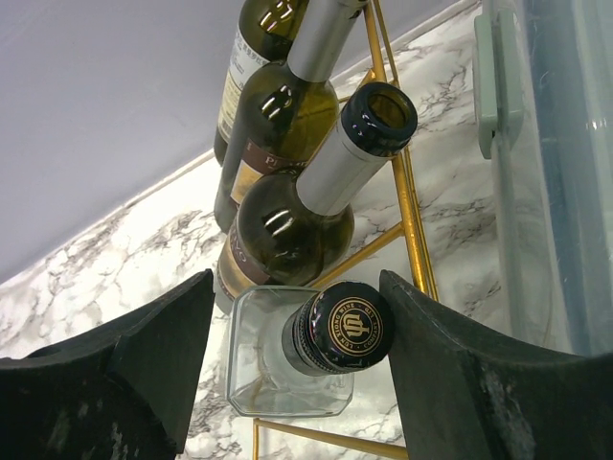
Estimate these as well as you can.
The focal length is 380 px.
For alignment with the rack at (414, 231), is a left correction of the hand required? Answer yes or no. no
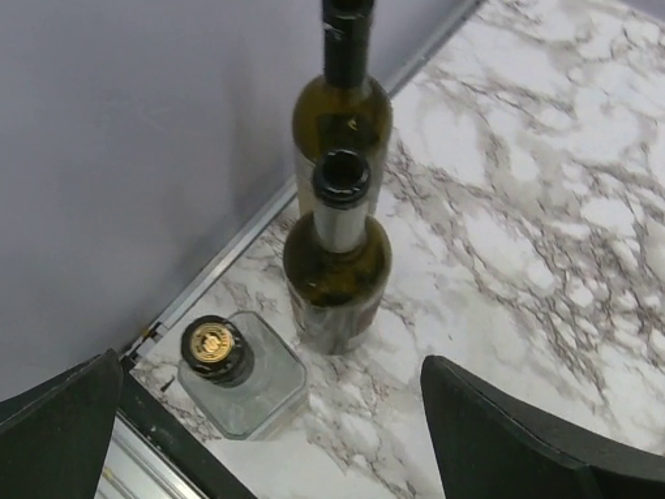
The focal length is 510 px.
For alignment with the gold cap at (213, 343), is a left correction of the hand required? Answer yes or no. yes
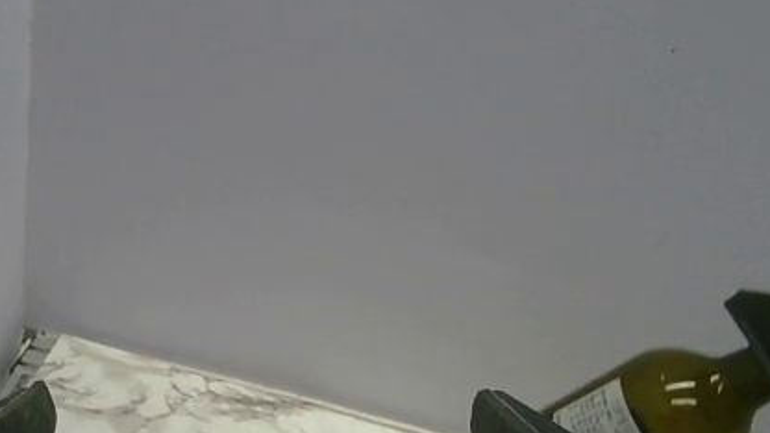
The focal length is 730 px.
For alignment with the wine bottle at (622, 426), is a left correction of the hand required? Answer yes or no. no
